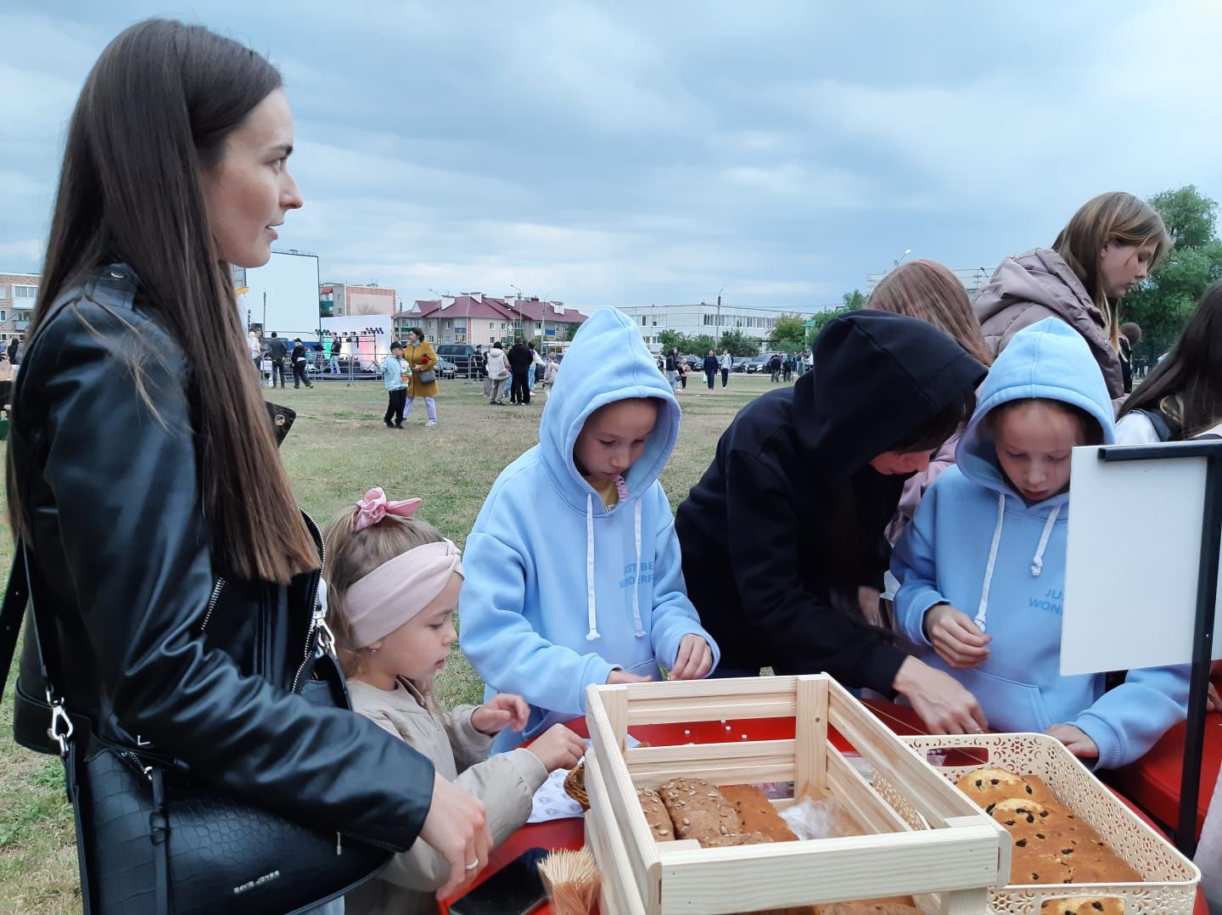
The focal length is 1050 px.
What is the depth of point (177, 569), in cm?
83.0
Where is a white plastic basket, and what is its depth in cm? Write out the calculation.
Pixel: (1084, 803)
Edges: (903, 737), (1194, 898)
Size in the image = √((1194 − 903)² + (898 − 737)²) = 333 px
Physical size ≈ 33.0 cm
Distance from the camera = focal length × physical size / size in the image = 1050 × 33.0 / 333 = 104.1 cm
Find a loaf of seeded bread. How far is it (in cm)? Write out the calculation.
Pixel: (757, 812)
Edges: (724, 784), (796, 840)
Size in the image = √((796 − 724)² + (840 − 784)²) = 91 px
Physical size ≈ 9.1 cm
Distance from the camera = focal length × physical size / size in the image = 1050 × 9.1 / 91 = 105.0 cm
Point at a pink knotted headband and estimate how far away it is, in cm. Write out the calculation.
Pixel: (400, 590)
Edges: (352, 627), (456, 547)
Size in the image = √((456 − 352)² + (627 − 547)²) = 131 px
Physical size ≈ 16.9 cm
Distance from the camera = focal length × physical size / size in the image = 1050 × 16.9 / 131 = 135.5 cm
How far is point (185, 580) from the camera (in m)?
0.83
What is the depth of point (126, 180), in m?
0.90
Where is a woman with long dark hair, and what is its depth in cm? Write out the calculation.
Pixel: (189, 466)
Edges: (110, 44), (269, 875)
Size in the image = √((269 − 110)² + (875 − 44)²) = 846 px
Physical size ≈ 71.4 cm
Distance from the camera = focal length × physical size / size in the image = 1050 × 71.4 / 846 = 88.6 cm
